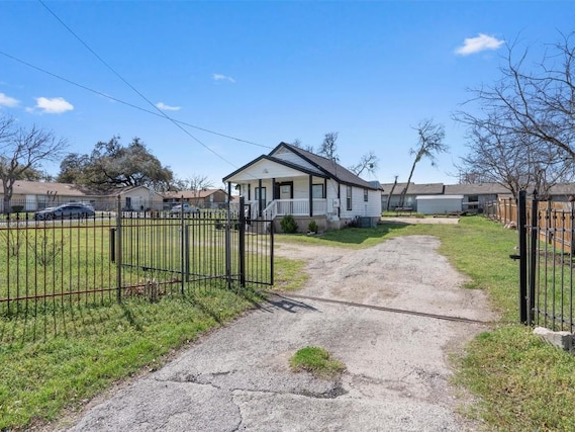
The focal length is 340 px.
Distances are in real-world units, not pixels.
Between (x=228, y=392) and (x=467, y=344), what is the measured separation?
2.95 meters

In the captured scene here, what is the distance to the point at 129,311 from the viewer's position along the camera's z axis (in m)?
5.40

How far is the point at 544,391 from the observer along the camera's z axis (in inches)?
117

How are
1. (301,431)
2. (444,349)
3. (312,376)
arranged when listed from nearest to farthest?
(301,431), (312,376), (444,349)

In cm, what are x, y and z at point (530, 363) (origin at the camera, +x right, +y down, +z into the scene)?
(250, 152, 346)

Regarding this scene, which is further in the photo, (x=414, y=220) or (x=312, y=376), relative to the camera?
(x=414, y=220)

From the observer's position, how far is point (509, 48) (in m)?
7.86

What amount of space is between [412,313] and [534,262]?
1.85 meters

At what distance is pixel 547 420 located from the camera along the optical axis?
2596 mm

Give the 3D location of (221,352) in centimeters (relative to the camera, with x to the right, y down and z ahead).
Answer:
(-78, 164, 410)

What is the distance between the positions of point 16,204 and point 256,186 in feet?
113

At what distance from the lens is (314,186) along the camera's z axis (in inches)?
806

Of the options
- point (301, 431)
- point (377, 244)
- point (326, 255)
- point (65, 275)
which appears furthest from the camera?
point (377, 244)

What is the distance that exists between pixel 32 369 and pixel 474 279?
7.86 meters

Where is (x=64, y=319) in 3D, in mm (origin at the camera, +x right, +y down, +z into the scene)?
(-3266, 1512, 5054)

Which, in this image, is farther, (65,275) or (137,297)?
(65,275)

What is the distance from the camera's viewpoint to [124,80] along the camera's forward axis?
44.3 ft

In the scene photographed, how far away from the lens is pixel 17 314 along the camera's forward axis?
5.18 meters

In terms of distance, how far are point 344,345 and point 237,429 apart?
6.26 ft

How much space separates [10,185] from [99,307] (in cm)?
4660

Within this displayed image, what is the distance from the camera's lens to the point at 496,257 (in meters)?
10.3

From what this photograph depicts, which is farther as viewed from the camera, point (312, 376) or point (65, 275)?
point (65, 275)

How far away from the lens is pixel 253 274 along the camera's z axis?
8385 millimetres
